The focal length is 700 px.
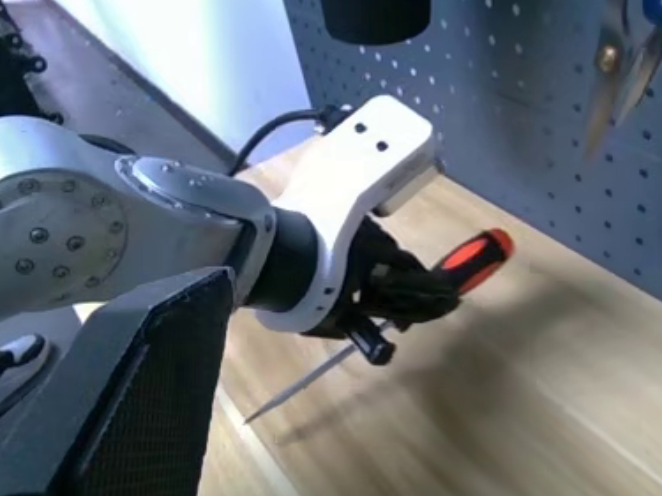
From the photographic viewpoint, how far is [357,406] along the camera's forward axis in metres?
0.41

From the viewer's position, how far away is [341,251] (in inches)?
13.25

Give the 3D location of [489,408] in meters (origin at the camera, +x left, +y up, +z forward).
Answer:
(-0.089, -0.091, 0.386)

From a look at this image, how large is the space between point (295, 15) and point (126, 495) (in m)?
0.68

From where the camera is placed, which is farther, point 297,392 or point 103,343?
point 297,392

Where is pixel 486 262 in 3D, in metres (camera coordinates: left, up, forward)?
(-0.099, -0.009, 0.440)

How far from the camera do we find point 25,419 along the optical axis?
6.7 centimetres

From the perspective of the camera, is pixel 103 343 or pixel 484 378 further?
pixel 484 378

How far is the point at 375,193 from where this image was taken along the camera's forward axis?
33.6 centimetres

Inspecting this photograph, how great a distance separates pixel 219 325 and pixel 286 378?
353mm

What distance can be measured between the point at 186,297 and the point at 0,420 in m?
0.03

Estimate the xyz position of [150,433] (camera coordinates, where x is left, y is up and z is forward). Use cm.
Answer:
(1.9, -1.9, 7.4)

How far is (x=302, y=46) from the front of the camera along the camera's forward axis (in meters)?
0.72

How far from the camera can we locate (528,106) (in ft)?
1.51

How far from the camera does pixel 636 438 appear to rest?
1.137 feet

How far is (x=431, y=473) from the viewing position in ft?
1.19

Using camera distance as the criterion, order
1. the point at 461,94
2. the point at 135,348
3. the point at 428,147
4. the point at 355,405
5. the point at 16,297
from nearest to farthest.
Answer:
the point at 135,348
the point at 16,297
the point at 428,147
the point at 355,405
the point at 461,94

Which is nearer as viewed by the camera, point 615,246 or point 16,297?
point 16,297

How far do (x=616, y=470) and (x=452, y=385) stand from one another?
0.10 metres

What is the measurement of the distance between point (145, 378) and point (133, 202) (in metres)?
0.20

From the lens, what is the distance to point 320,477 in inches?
15.03

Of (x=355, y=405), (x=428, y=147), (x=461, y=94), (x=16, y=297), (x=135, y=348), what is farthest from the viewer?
(x=461, y=94)

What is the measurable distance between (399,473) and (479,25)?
0.949ft
